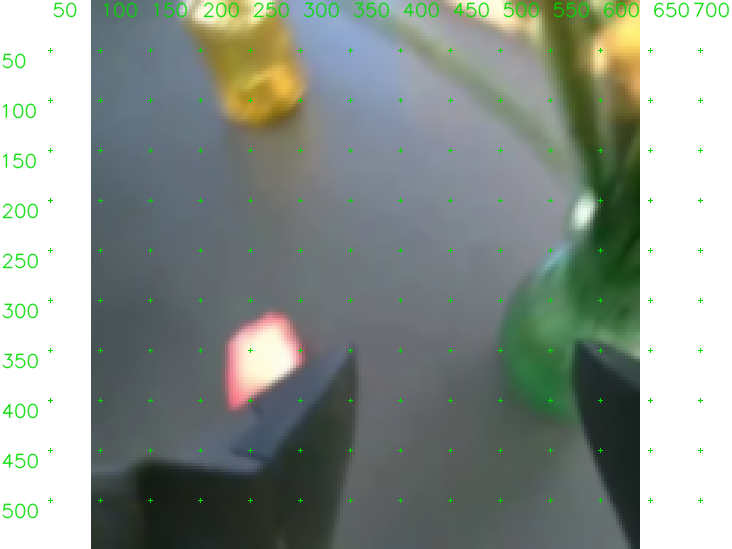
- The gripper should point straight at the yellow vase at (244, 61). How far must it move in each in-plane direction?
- Left 132mm / up 72mm
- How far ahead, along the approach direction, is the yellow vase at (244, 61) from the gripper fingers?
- 254mm
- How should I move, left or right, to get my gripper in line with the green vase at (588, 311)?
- Right
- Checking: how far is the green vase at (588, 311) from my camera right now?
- 187mm
